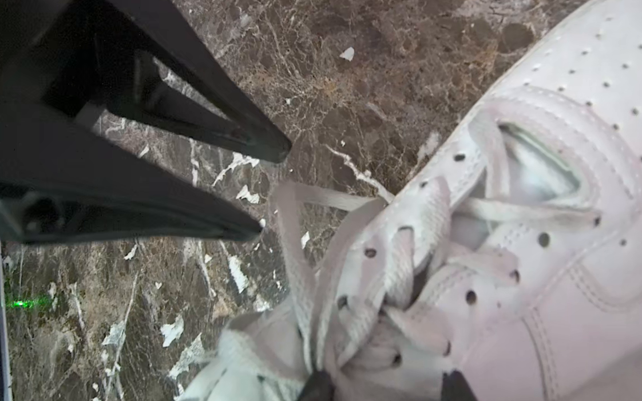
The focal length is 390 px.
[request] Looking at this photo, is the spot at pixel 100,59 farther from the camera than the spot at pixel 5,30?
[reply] yes
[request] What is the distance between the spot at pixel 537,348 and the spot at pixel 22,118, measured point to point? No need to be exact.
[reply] 15 cm
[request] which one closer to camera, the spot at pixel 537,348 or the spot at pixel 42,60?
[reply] the spot at pixel 537,348
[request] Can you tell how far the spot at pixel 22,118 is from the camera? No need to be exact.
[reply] 11 cm
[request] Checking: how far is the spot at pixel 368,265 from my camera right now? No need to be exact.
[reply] 11 cm
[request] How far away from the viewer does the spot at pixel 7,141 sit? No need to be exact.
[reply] 11 cm
